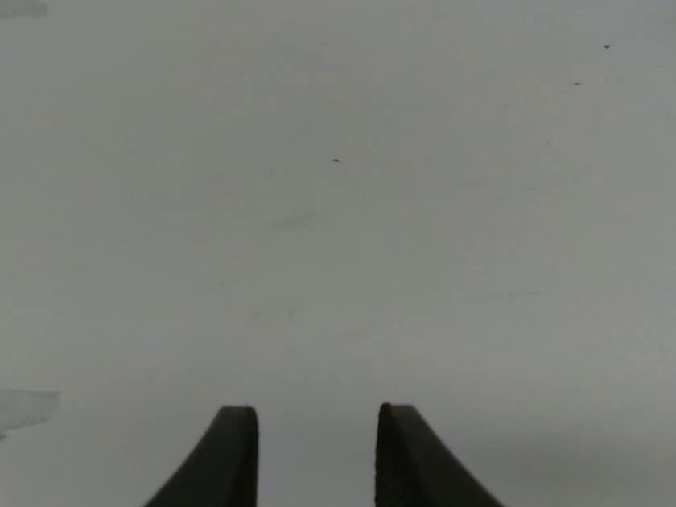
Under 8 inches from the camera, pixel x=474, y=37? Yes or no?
No

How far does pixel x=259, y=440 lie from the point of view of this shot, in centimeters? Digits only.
25

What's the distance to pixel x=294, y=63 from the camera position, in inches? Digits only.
18

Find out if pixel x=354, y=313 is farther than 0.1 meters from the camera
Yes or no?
Yes

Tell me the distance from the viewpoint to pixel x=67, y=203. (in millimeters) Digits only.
359

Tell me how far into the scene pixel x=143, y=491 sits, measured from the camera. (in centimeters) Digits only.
24

